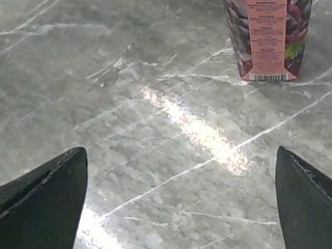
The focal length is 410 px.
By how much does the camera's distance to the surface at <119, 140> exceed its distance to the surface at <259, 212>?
The extra depth of the surface at <119, 140> over the surface at <259, 212> is 6.3 centimeters.
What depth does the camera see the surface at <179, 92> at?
The surface at <179, 92> sits 45.1 centimeters from the camera.
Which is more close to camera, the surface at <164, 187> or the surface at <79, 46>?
Between the surface at <164, 187> and the surface at <79, 46>, the one that comes first in depth is the surface at <164, 187>.
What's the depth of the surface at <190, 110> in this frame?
The estimated depth of the surface at <190, 110> from the camera is 44.2 centimeters.
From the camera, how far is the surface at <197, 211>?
The surface at <197, 211> is at a depth of 40.6 centimeters.
